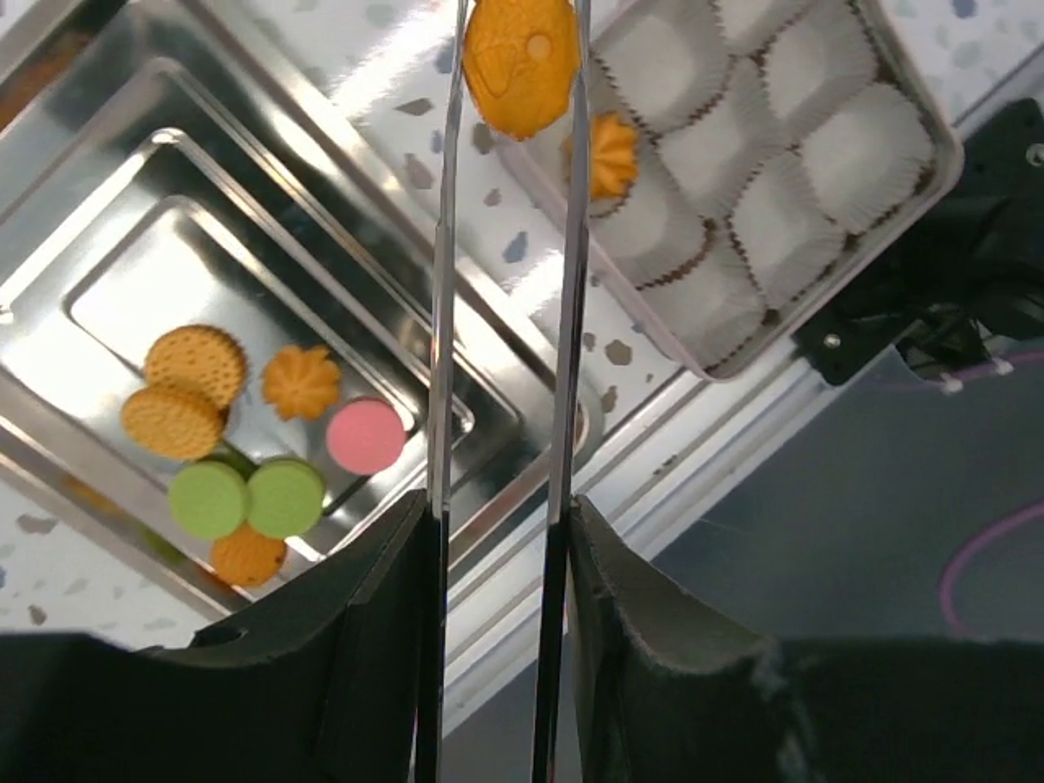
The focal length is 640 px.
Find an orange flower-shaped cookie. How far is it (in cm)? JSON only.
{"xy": [302, 379], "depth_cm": 34.4}
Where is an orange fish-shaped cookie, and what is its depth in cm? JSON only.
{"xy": [519, 41], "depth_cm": 17.6}
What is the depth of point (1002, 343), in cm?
42.1
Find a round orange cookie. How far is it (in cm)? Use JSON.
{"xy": [248, 558], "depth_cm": 36.8}
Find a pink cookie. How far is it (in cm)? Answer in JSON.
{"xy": [364, 433], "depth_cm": 36.2}
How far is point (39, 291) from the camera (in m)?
0.317
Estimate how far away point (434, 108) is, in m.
0.329
